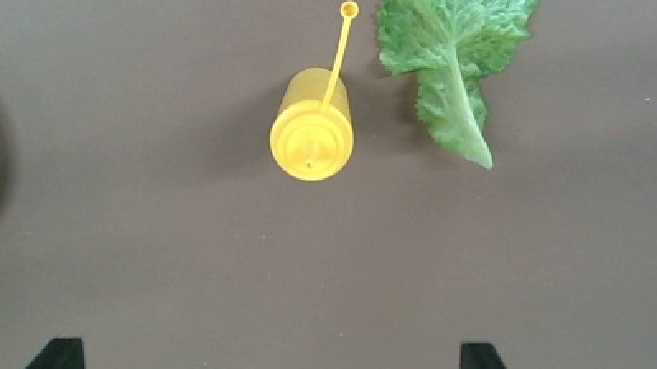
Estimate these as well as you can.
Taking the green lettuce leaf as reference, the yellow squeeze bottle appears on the left side in the photo.
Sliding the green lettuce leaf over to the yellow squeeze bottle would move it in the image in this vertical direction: down.
